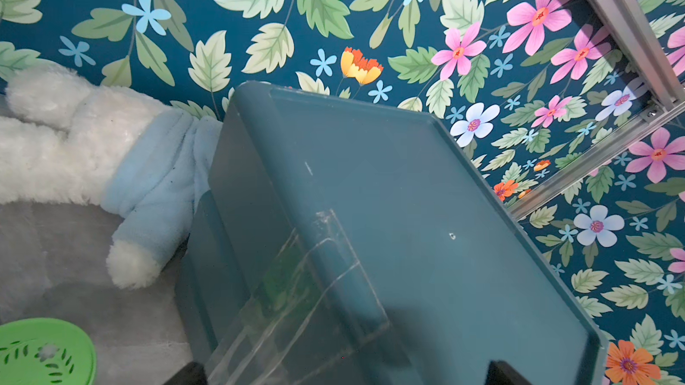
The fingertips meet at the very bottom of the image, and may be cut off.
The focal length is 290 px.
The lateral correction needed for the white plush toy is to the left.
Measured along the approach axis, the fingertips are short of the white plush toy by 6.8 inches.
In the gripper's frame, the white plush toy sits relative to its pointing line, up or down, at 0.9 inches up.
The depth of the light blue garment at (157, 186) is 9.5 inches.
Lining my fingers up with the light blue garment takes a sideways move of 6.5 inches left.
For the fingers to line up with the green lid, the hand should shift 7.6 inches left.
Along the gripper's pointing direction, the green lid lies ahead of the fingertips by 1.9 inches.
